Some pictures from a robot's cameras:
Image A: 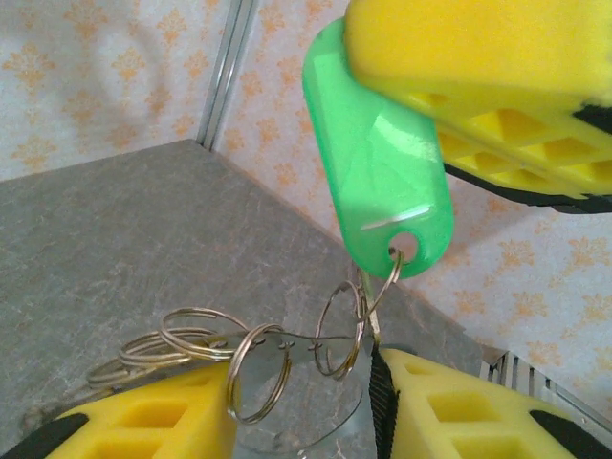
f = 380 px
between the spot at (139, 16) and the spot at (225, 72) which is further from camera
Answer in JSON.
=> {"estimate": "spot at (225, 72)"}
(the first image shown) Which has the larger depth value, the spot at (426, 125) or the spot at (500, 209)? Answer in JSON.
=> {"estimate": "spot at (500, 209)"}
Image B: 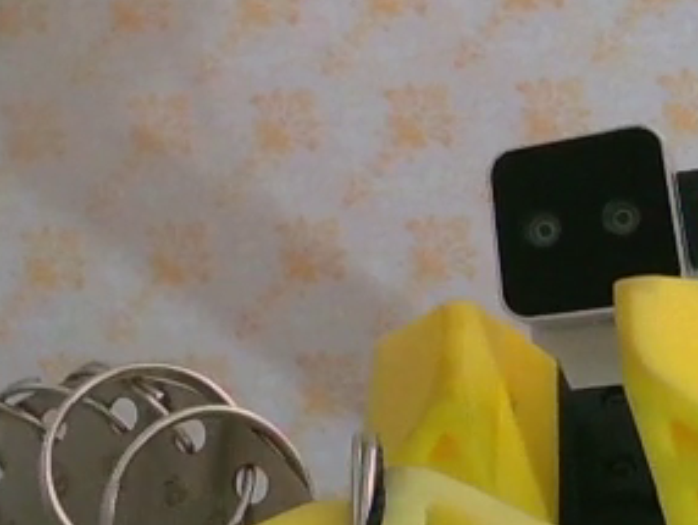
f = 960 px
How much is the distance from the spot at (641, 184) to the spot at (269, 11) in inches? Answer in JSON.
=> {"estimate_in": 19.8}
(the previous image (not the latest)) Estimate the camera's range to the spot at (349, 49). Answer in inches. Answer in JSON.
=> {"estimate_in": 2.5}
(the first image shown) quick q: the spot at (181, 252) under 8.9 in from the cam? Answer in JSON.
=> {"estimate": false}
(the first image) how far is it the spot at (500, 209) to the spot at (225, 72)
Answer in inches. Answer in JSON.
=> {"estimate_in": 22.0}
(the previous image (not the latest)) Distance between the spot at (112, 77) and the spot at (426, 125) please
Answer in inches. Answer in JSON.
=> {"estimate_in": 24.5}
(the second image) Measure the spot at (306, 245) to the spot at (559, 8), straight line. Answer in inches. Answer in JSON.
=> {"estimate_in": 9.5}
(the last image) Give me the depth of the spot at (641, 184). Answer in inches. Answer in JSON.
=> {"estimate_in": 8.6}
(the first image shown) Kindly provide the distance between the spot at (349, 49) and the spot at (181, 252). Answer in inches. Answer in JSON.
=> {"estimate_in": 20.3}
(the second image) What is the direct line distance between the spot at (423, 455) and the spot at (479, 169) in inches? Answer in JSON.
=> {"estimate_in": 21.2}
